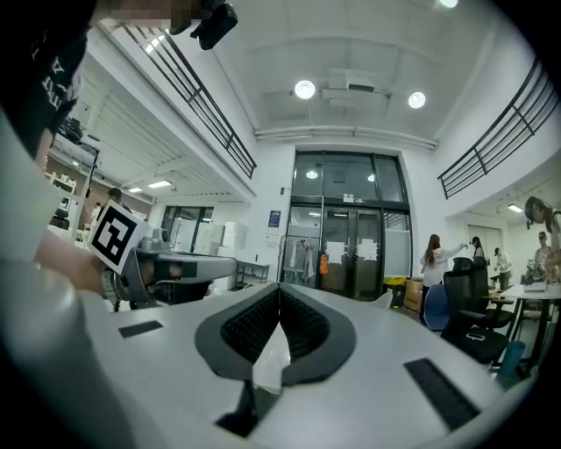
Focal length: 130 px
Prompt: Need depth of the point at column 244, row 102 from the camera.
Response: About 9.8 ft from the camera.

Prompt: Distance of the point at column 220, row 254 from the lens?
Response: The point at column 220, row 254 sits about 10.0 ft away.

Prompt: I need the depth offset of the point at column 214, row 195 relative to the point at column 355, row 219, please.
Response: The point at column 214, row 195 is 2.8 ft farther back.

